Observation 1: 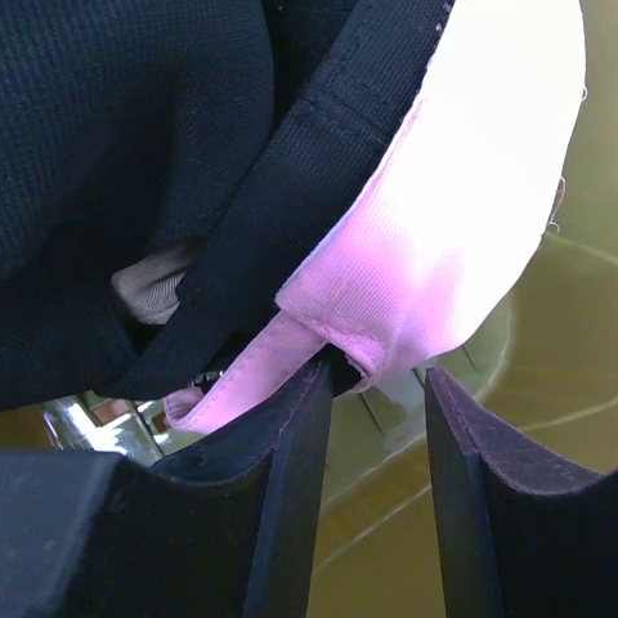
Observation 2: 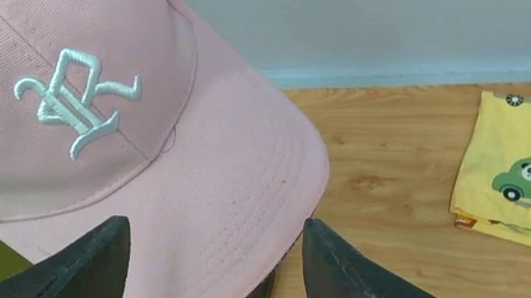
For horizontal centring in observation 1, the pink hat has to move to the left.
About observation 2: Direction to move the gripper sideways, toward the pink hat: left.
